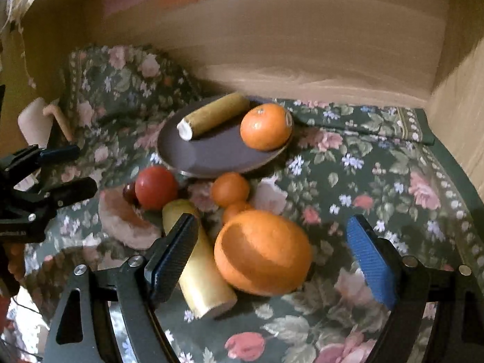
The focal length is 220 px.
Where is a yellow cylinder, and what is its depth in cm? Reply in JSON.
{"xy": [205, 275], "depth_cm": 13.1}
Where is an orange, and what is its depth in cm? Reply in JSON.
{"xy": [265, 126], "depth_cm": 23.5}
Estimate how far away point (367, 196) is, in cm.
21.8
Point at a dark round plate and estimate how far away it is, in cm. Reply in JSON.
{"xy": [207, 154], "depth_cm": 26.9}
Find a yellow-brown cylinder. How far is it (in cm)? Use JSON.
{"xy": [215, 115], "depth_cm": 28.7}
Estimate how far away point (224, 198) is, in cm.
19.3
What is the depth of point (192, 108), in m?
0.335
